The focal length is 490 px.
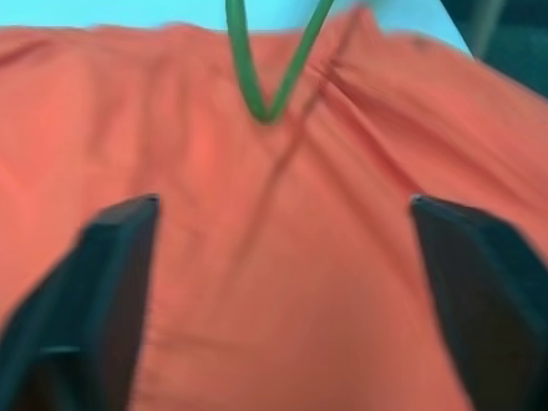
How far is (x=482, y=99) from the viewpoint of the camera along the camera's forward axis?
0.24 metres

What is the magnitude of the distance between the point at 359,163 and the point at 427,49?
84mm

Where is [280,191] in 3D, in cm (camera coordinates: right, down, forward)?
(0.2, -0.7, 23.6)

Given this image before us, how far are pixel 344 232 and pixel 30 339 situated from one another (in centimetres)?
17.3

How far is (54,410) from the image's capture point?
64mm

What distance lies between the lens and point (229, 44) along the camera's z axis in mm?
299

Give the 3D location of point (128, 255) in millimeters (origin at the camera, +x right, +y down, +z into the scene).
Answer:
(-23, 8, 76)

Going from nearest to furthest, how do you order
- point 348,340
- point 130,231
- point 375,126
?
point 130,231
point 348,340
point 375,126

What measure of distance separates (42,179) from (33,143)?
0.02 meters

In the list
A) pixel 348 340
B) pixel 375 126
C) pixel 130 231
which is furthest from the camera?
pixel 375 126

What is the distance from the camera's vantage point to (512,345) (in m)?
0.07

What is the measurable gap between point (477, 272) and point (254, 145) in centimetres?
18.0

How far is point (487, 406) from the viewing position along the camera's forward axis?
0.08 m

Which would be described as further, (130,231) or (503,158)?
(503,158)

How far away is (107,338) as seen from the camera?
6.8 cm

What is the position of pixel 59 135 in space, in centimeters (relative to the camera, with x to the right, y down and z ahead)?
(-11.0, -3.6, 24.3)

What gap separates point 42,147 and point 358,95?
0.550ft

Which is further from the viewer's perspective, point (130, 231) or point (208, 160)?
point (208, 160)

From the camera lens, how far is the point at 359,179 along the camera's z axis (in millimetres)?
234

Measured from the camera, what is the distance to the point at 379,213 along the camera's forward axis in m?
0.22

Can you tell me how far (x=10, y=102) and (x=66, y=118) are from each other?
0.04m

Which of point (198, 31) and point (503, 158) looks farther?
point (198, 31)

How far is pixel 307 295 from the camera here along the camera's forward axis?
0.693 ft
